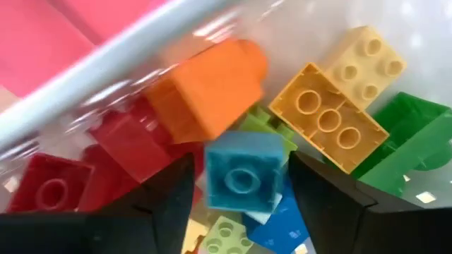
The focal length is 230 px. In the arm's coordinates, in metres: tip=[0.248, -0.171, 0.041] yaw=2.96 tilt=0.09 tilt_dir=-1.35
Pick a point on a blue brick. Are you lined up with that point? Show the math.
Blue brick: at (244, 179)
Where the gripper would land: (247, 165)
Offset right in the picture ≈ -0.003 m
Offset up in the picture ≈ -0.003 m
Picture right, in the arm's axes = (cos(yaw), sin(yaw)) = (cos(2.96), sin(2.96)) = (-0.984, 0.181)
Picture up, in the arm's axes = (-sin(yaw), cos(yaw)) = (-0.181, -0.984)
Move = offset right · picture right + offset up · picture up = -0.003 · (-0.984, 0.181) + (-0.003) · (-0.181, -0.984) = (0.003, 0.002) m
New position = tip + move = (0.248, -0.171) + (0.003, 0.002) = (0.251, -0.169) m
Length of the move = √(0.003² + 0.002²) = 0.004 m
Lined up (within 0.02 m)? 0.004 < 0.02, so yes
